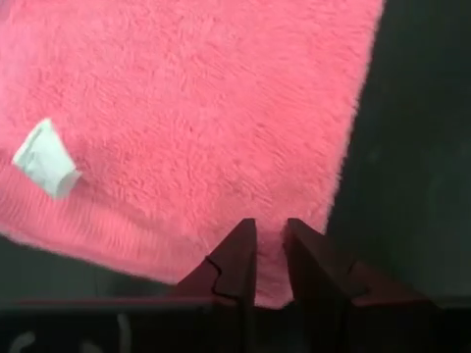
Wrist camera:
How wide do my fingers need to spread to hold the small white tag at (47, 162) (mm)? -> It measures about 17 mm.
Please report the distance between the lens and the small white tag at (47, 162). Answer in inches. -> The depth is 5 in.
